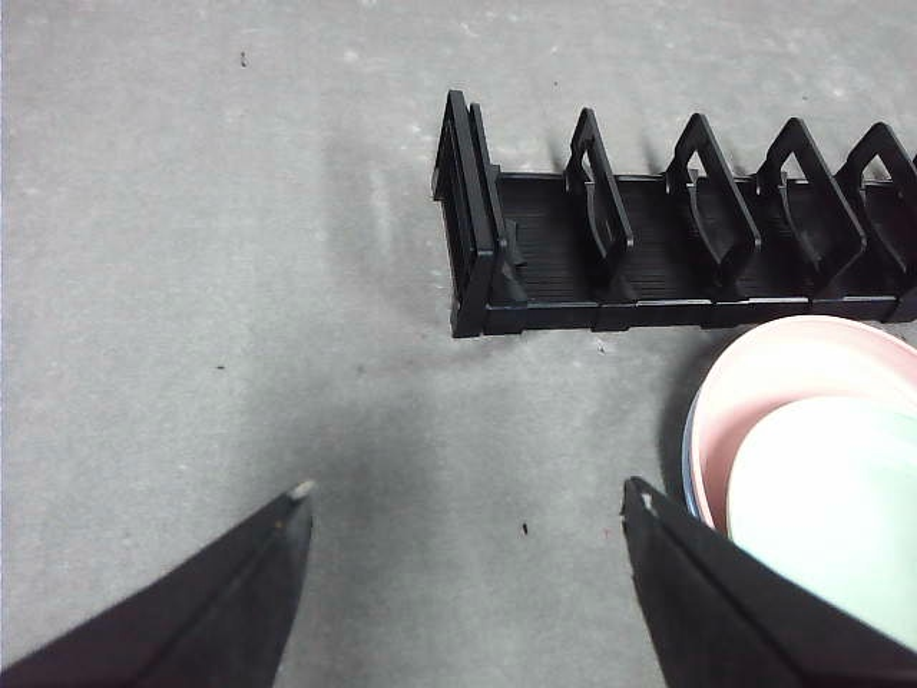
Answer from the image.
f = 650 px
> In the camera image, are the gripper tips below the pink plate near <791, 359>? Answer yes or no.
yes
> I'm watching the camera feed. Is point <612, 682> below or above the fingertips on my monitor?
below
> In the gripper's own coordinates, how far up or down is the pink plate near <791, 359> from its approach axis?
down by 7.4 centimetres
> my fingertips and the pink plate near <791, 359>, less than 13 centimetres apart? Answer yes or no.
no
